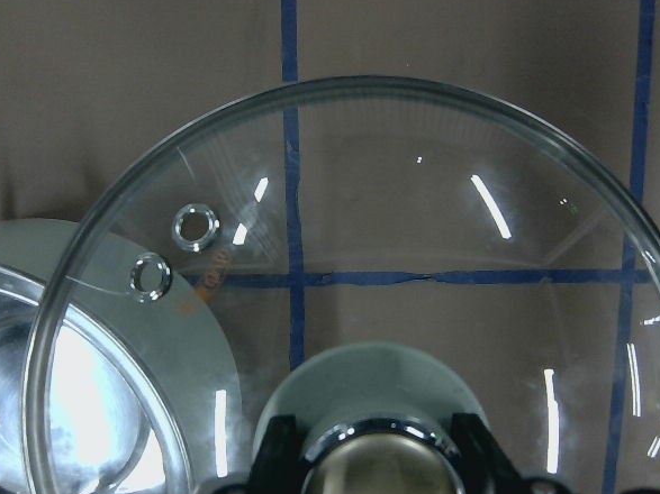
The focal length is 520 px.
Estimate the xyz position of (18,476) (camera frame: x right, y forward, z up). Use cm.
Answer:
(-20.1, 33.4, -14.8)

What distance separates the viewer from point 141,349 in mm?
249

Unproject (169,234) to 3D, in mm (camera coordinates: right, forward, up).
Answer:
(-104, 339, 8)

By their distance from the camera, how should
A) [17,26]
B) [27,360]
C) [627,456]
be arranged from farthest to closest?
1. [627,456]
2. [17,26]
3. [27,360]

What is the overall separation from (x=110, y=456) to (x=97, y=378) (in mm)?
53

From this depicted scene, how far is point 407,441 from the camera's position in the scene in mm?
130

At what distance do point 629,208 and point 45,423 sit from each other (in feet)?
0.777

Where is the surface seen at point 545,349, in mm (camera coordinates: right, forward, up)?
(154, 370, -73)

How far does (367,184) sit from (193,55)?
0.465 ft

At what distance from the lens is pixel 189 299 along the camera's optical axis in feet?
0.957

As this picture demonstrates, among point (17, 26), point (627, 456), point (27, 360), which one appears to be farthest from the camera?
point (627, 456)

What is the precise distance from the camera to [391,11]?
13.41 inches

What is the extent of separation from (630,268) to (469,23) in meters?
0.201

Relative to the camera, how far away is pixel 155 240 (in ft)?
1.088

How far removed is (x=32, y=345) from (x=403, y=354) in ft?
0.463

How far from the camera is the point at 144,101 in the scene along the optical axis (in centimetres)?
34.9

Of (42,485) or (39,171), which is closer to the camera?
(42,485)

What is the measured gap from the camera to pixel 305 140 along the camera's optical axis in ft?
1.145

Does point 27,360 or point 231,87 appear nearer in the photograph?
point 27,360

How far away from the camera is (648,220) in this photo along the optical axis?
192 millimetres

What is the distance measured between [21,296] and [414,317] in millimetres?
240

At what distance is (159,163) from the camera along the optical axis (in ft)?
0.658

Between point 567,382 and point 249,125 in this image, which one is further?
point 567,382
